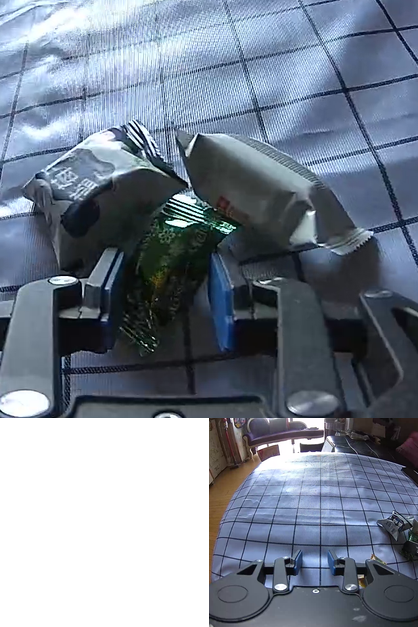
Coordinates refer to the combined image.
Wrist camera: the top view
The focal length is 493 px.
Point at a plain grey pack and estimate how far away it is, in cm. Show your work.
Location: (265, 191)
Edge pixels: (250, 226), (289, 157)
Apparent size = √((289 - 250)² + (226 - 157)²) = 79 px
Actual size ≈ 2.5 cm
Distance = focal length · actual size / apparent size = 493 · 2.5 / 79 = 15.6 cm
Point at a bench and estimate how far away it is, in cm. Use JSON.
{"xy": [396, 85], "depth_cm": 19.1}
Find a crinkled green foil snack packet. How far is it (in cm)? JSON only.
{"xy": [173, 276], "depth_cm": 12.9}
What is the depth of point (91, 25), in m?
0.275
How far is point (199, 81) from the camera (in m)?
0.223
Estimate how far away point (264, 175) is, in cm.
15.1
